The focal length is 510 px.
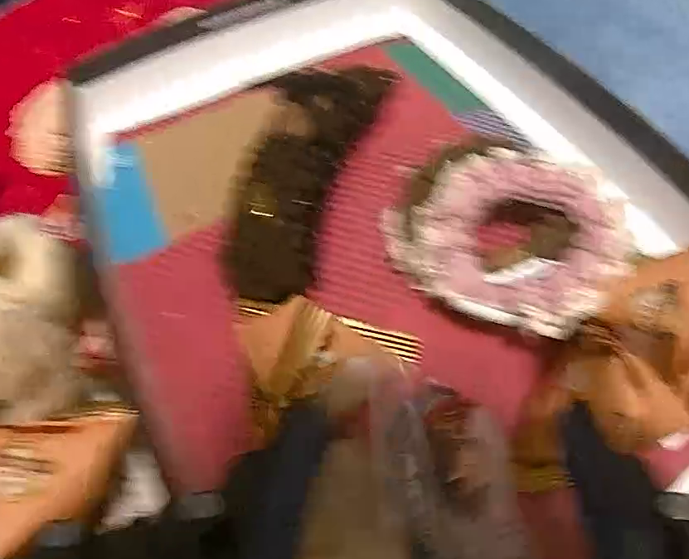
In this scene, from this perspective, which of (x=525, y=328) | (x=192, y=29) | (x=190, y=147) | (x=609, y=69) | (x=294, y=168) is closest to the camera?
(x=525, y=328)

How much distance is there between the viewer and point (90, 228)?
0.18 m

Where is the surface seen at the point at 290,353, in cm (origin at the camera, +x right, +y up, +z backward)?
(-1.5, -2.0, -13.9)

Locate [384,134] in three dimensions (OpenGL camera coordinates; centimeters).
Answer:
(1.6, 6.4, -21.9)

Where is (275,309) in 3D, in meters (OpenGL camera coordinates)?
(-0.020, -0.009, -0.149)

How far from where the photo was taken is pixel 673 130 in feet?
0.79

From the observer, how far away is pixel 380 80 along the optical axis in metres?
0.21

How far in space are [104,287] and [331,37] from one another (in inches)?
7.29

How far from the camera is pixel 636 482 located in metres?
0.08

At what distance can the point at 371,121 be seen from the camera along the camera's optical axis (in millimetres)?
216

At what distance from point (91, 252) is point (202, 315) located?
0.05 meters

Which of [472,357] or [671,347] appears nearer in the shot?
[671,347]

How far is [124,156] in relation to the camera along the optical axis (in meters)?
0.22

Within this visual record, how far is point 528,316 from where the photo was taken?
0.14m

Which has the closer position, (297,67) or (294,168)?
(294,168)

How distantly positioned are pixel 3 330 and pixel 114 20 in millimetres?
313

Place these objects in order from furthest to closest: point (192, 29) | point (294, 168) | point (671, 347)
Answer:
point (192, 29)
point (294, 168)
point (671, 347)

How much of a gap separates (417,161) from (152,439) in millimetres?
149

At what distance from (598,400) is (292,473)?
86 millimetres

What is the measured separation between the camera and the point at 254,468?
91 mm

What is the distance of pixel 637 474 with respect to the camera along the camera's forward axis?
8.1cm

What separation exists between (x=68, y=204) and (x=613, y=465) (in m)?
0.24

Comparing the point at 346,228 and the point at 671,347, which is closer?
the point at 671,347
